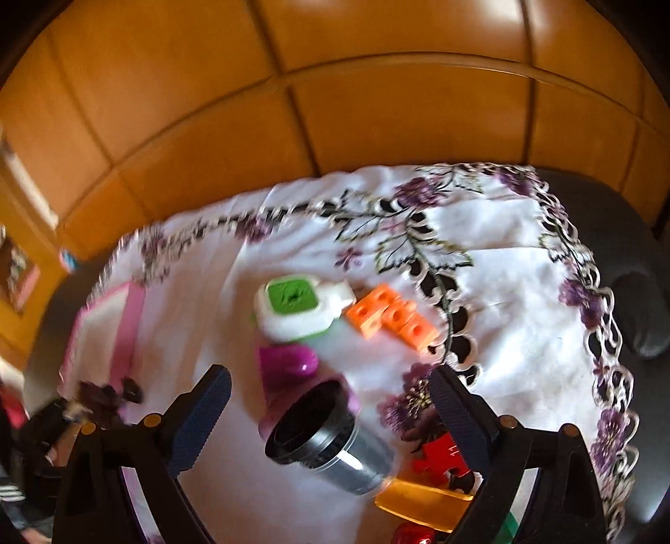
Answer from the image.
Input: How much greater is the camera distance to the purple strainer at (x=289, y=364) than to the black-capped grey cylinder at (x=331, y=448)? Measure in inches. Leave out the unit.
Output: 2.8
Input: How far is the green-and-white box at (x=297, y=306) located from the black-capped grey cylinder at (x=331, y=448)? Measure in inches. Leave out the unit.
Output: 4.2
Input: How far are the spot at pixel (x=327, y=270) and the spot at pixel (x=438, y=448) from each other? Measure in inches. Leave out the unit.
Output: 7.3
Input: Camera distance of the spot at pixel (x=185, y=188)? Measure in inches. Leave out the unit.
Output: 16.3
